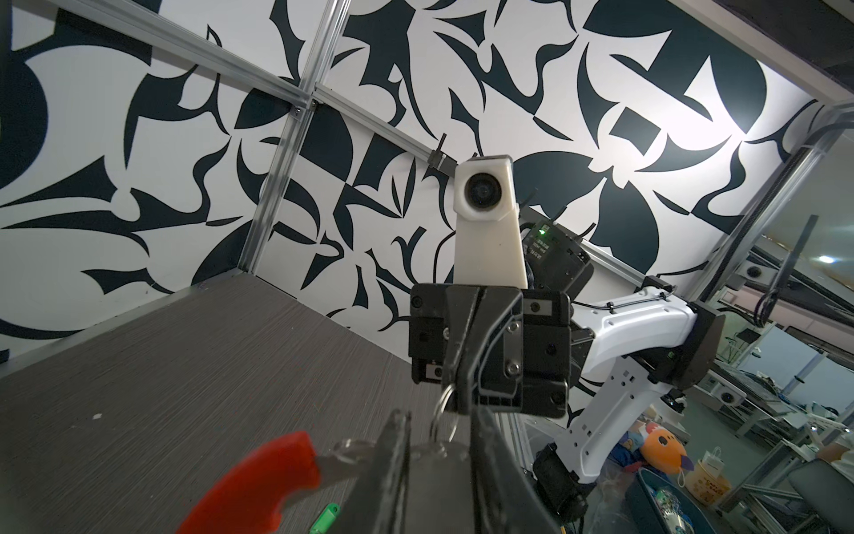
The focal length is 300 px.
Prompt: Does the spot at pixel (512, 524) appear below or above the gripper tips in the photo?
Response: Below.

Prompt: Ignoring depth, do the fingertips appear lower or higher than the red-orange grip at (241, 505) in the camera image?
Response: Higher.

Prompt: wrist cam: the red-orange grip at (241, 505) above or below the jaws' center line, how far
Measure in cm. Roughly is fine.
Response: Down 2cm.

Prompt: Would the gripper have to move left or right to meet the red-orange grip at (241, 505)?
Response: Left.

